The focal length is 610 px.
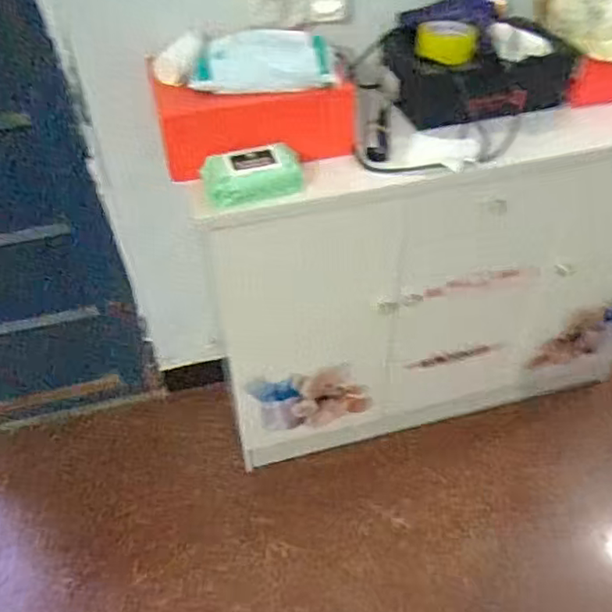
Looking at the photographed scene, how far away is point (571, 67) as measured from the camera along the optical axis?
1263 millimetres

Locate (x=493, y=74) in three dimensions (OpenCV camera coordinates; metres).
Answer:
(0.361, -0.445, 1.165)

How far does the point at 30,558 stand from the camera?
143.7cm

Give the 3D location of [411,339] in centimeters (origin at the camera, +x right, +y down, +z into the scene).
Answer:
(25.4, 8.0, 145.4)

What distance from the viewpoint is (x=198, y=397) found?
175.6 cm

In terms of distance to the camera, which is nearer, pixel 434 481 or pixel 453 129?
pixel 453 129

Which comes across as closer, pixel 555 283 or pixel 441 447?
pixel 555 283

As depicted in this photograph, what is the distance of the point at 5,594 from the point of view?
53.85 inches

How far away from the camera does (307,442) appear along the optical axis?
5.167 ft

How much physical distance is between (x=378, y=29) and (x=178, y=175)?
514mm

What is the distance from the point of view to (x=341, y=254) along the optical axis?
4.093 feet

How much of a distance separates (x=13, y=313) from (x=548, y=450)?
146.8 centimetres

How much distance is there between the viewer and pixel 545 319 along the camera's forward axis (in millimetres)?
1488

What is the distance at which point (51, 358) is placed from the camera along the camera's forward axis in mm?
1634

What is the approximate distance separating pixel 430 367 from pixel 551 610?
2.100 ft

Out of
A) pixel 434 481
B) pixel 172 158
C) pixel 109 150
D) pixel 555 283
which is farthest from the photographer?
pixel 434 481

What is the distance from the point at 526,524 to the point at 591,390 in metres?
0.42

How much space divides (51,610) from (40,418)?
524 mm

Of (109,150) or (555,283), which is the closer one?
(109,150)

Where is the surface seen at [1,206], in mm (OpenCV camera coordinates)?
(-731, -239, 1457)

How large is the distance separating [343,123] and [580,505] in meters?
1.16

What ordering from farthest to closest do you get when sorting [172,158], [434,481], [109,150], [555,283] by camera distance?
[434,481], [555,283], [109,150], [172,158]

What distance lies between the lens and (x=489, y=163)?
1.12 meters
